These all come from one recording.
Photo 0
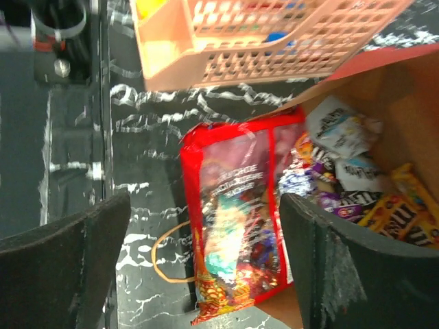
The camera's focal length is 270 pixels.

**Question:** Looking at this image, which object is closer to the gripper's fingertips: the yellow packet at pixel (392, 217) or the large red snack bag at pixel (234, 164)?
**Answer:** large red snack bag

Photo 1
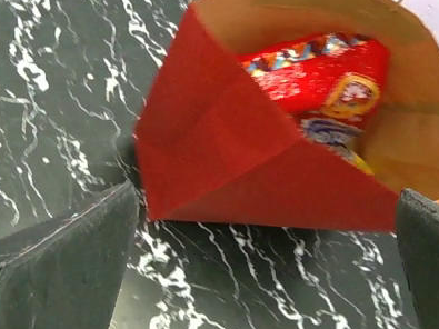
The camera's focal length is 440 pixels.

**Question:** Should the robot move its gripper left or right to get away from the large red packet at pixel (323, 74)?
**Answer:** left

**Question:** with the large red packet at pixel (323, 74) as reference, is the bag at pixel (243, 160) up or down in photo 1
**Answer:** down

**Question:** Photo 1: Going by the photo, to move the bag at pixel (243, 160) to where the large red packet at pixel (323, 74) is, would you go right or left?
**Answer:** right

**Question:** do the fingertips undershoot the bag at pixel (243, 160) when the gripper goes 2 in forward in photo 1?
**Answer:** yes

